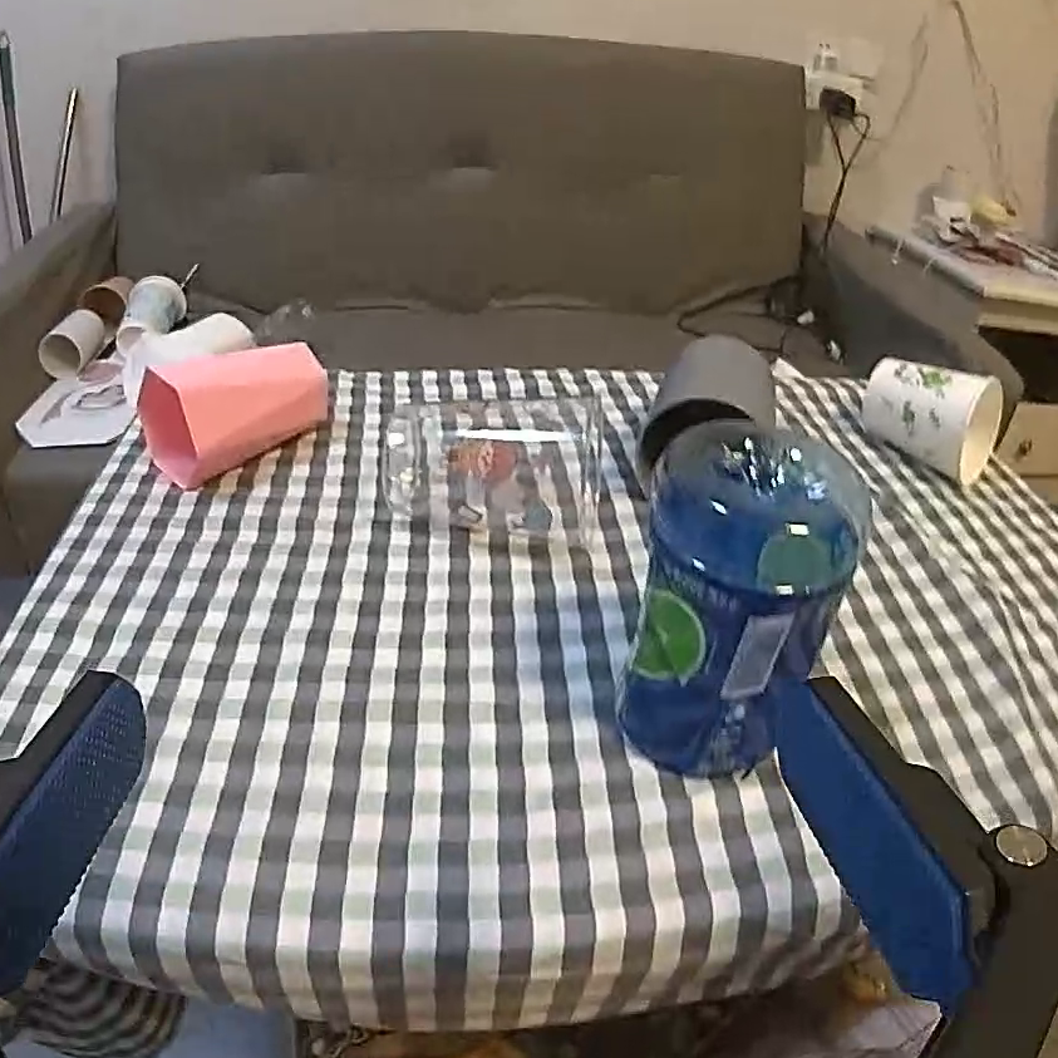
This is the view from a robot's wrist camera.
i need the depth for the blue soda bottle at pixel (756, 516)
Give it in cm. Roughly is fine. around 20 centimeters
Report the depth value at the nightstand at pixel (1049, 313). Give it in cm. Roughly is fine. around 104 centimeters
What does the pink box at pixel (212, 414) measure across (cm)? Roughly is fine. around 6 centimeters
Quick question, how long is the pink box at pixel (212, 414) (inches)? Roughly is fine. around 4 inches
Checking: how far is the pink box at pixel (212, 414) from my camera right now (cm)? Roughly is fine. around 38 centimeters
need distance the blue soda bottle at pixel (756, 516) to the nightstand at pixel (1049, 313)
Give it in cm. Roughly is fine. around 128 centimeters
